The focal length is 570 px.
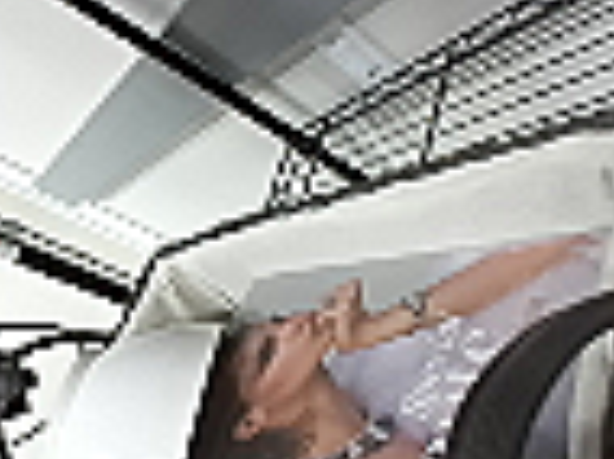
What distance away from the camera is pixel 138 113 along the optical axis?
1.009 metres

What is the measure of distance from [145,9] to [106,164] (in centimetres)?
52.8

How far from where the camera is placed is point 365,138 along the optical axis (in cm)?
88.8

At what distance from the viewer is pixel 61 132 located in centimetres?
119.6

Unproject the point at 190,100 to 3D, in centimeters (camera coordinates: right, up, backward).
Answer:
(-18.2, 20.4, -92.1)

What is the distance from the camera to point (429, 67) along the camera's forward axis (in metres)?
0.717

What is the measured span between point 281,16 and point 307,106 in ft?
0.799

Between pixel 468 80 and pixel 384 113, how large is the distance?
13.6 centimetres

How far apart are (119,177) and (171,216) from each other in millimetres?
219

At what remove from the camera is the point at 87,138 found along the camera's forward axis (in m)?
1.175

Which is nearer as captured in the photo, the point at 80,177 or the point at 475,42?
the point at 475,42

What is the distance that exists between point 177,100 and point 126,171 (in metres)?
0.368

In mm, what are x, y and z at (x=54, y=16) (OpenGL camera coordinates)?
(-364, 309, -862)

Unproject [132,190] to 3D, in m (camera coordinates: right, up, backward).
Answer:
(-0.423, 0.093, -1.419)

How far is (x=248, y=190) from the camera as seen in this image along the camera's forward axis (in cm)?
122.6

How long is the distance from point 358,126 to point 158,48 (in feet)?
0.986

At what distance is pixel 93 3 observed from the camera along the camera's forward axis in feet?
2.390

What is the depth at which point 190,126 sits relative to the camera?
1.027 metres

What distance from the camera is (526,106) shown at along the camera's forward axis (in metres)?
0.726

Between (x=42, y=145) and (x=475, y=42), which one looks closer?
(x=475, y=42)
